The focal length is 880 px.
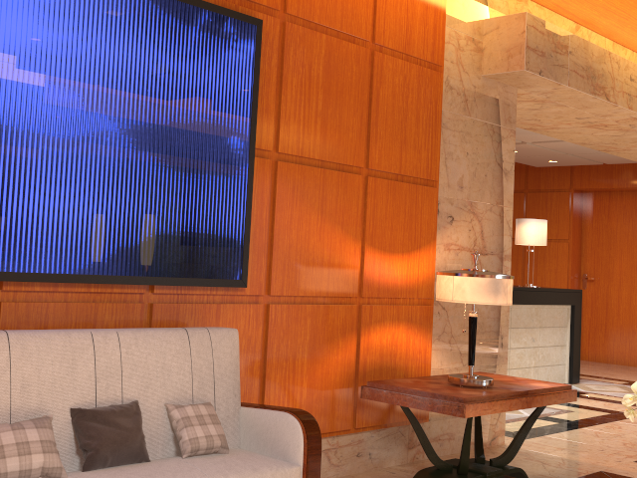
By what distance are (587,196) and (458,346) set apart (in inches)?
343

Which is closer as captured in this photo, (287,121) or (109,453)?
(109,453)

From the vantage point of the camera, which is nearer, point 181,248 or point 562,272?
point 181,248

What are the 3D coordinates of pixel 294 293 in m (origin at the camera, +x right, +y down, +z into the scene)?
(-0.14, 0.31, 5.05)

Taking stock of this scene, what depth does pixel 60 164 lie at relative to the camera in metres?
3.86

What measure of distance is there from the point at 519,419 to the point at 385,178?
11.0ft

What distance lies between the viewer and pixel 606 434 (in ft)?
24.7

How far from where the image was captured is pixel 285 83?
4957mm

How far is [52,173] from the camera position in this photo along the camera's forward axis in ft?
12.6

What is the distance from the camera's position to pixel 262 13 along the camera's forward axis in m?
4.81

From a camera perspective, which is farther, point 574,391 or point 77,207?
point 574,391

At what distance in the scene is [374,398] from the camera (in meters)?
5.19

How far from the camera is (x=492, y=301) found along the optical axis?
514 centimetres

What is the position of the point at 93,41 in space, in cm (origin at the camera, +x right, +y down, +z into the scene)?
(-103, -90, 396)

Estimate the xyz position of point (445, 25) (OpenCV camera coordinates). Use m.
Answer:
(0.89, -1.50, 6.15)

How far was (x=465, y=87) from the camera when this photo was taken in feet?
20.9

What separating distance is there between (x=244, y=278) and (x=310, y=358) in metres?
0.76

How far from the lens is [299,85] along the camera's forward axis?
198 inches

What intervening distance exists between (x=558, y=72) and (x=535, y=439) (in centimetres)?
286

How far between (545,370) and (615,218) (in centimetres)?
434

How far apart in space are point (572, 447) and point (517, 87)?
2786 millimetres

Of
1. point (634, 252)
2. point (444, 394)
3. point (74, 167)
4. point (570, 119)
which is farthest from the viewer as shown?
point (634, 252)

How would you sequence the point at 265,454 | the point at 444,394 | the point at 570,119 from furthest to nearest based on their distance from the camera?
the point at 570,119 > the point at 444,394 > the point at 265,454
